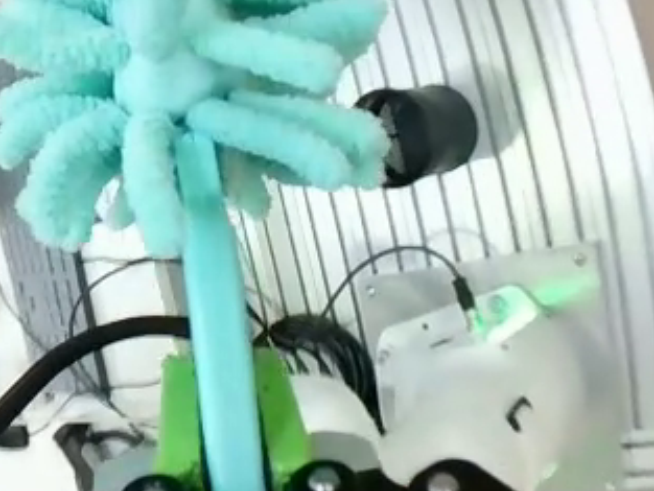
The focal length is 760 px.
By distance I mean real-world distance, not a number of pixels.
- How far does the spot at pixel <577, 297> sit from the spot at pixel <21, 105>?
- 56.4 cm
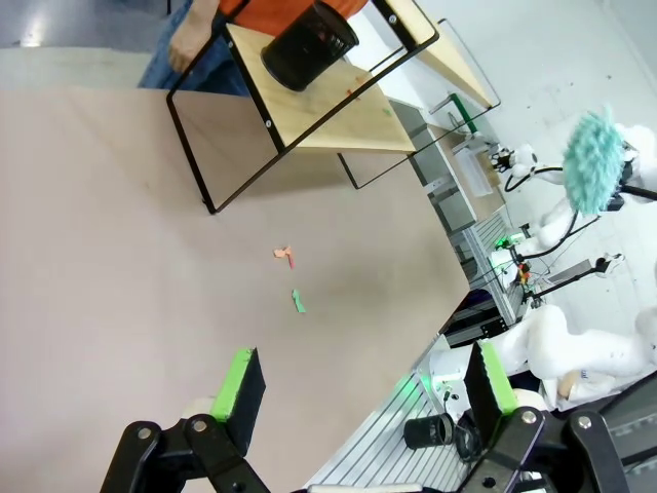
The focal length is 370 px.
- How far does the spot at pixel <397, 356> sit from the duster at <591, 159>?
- 48.1 cm
